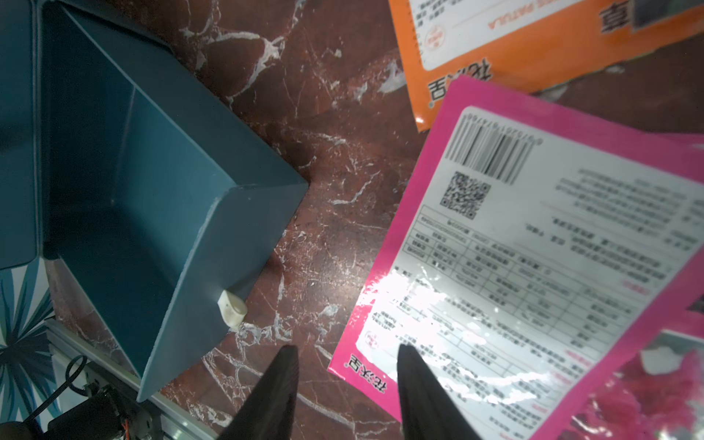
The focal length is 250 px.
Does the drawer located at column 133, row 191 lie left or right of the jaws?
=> left
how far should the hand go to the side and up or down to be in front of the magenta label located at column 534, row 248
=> 81 millimetres right, then 28 millimetres up
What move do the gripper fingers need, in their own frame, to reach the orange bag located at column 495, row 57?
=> 65 millimetres right, then 98 millimetres up, then 64 millimetres forward
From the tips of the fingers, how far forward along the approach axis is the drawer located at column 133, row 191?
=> around 179 millimetres
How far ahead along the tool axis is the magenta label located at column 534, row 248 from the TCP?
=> around 29 millimetres
